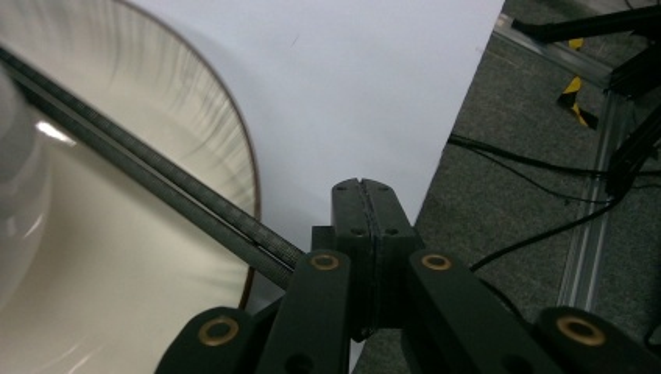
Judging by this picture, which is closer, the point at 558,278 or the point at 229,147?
the point at 229,147

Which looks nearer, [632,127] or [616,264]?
[616,264]

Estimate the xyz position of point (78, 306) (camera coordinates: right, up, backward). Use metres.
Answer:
(-0.084, -0.040, -0.112)

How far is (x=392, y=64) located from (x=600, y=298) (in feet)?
3.246

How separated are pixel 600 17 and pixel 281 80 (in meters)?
1.148

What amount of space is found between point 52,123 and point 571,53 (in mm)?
1294

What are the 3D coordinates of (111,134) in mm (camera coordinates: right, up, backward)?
(-64, 15, -98)

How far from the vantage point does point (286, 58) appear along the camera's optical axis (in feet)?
0.513

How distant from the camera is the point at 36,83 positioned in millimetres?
108

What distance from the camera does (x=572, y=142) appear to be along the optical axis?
3.134 feet

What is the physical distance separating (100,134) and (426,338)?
10.2 cm

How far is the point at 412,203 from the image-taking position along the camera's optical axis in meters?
0.144

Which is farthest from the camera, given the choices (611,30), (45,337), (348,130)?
(611,30)

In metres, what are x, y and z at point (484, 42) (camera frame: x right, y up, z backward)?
(0.081, 0.076, -0.177)

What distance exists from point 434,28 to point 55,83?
16.5cm

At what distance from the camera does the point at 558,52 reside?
102.3 centimetres

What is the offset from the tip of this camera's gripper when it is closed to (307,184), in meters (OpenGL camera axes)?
(-0.018, 0.007, -0.027)

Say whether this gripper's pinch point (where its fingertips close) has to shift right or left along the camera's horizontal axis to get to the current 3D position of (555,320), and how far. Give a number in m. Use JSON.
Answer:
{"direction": "right", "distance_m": 0.028}

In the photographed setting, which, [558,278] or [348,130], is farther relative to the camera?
[558,278]

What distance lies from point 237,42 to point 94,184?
0.279 feet

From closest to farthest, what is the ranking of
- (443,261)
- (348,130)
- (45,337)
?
(443,261) < (45,337) < (348,130)

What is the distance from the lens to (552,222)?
0.873 m

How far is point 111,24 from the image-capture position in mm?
124

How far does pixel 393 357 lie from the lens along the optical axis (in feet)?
2.196

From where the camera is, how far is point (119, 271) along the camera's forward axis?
11.7cm

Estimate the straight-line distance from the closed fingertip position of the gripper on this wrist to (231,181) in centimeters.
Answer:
4.3

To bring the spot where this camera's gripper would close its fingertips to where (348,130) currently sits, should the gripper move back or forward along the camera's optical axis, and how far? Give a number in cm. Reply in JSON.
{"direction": "forward", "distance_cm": 3.7}
